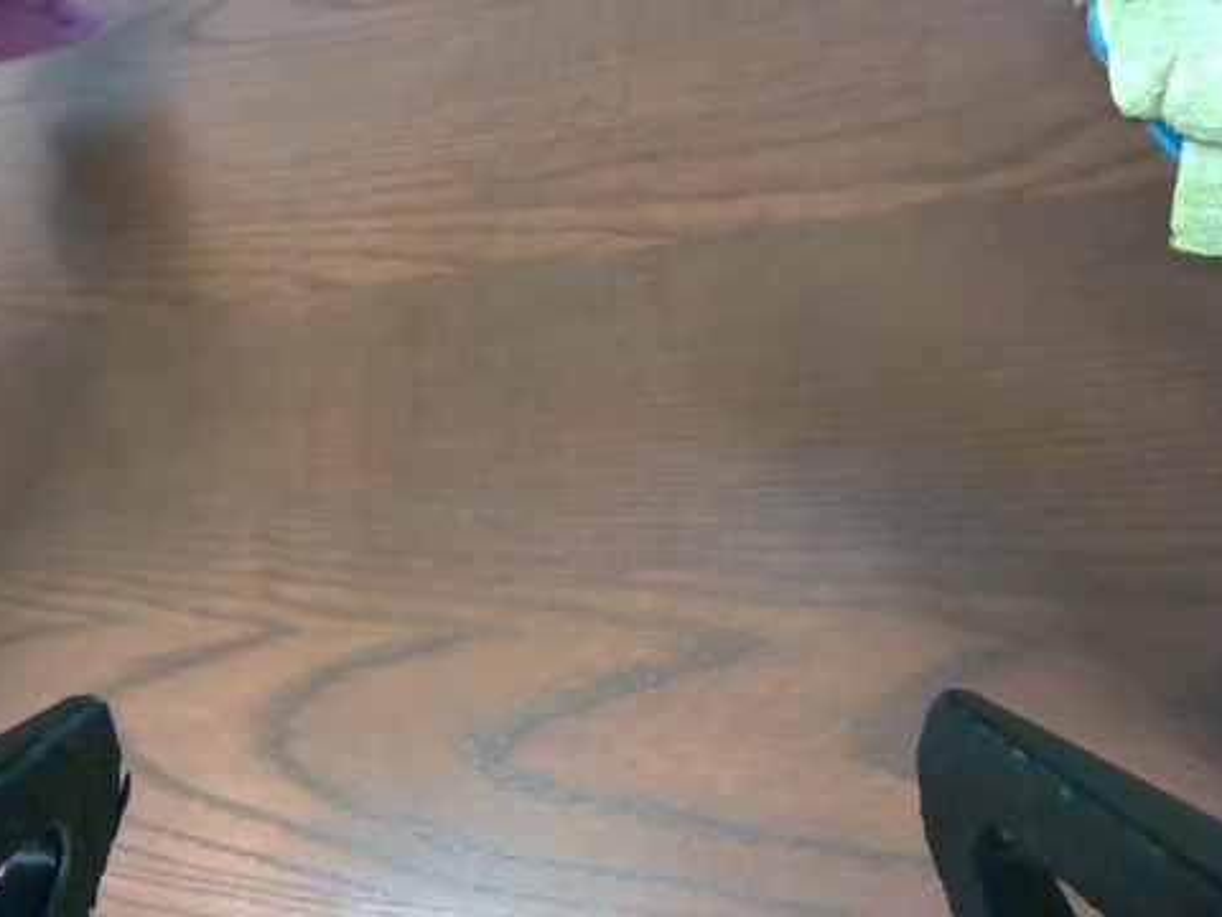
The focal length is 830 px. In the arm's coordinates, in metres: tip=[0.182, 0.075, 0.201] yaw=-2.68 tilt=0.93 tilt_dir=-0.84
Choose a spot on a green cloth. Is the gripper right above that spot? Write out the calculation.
Green cloth: pixel (1218, 62)
Spot straight below the gripper: (724, 825)
Error right in the image ≈ 0.198 m
Error up in the image ≈ 0.236 m
Image right, in the arm's axes = (cos(yaw), sin(yaw)) = (cos(-2.68), sin(-2.68)) = (-0.895, -0.445)
Image up, in the arm's axes = (-sin(yaw), cos(yaw)) = (0.445, -0.895)
Move = error right × image right + error up × image up = 0.198 × (-0.895, -0.445) + 0.236 × (0.445, -0.895) = (-0.072, -0.299) m
New position = tip + move = (0.182, 0.075) + (-0.072, -0.299) = (0.110, -0.224) m
Length of the move = √((-0.072)² + (-0.299)²) = 0.308 m
Lined up (within 0.02 m)? 0.308 ≥ 0.02, so no
